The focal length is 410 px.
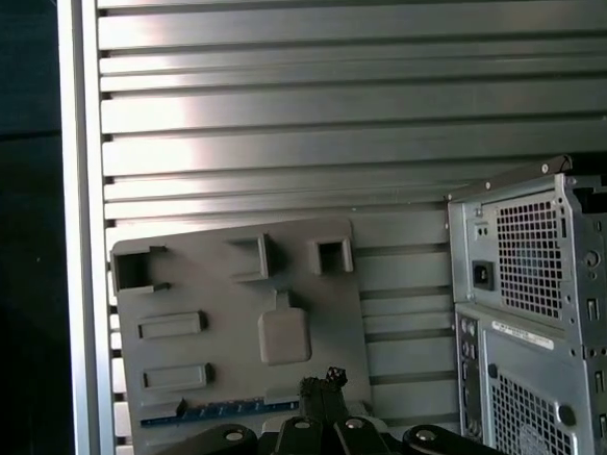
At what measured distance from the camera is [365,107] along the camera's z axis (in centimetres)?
39.0

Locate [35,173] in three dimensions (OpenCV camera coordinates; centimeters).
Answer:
(-77.6, -15.7, 117.1)

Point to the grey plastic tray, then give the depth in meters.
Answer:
(306, 292), 0.374 meters

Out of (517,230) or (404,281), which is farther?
(404,281)

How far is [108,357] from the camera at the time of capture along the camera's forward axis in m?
0.369

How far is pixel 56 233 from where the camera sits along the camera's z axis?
116.2 centimetres

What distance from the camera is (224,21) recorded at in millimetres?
387

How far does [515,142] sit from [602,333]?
9.00 inches

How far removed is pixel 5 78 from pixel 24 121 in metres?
0.143

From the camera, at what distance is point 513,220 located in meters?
0.301

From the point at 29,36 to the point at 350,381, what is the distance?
4.567ft

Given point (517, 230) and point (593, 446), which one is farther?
point (517, 230)

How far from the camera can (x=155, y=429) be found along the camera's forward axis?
361 millimetres

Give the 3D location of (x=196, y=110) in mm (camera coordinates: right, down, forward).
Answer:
(-100, -108, 383)

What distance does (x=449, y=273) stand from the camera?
38.7 cm

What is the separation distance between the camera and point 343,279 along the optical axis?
0.377m

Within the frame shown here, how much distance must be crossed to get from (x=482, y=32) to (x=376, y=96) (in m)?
0.120

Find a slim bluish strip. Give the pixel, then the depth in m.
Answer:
[218,410], 0.349 m

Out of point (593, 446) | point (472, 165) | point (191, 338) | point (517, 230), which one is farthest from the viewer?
point (472, 165)
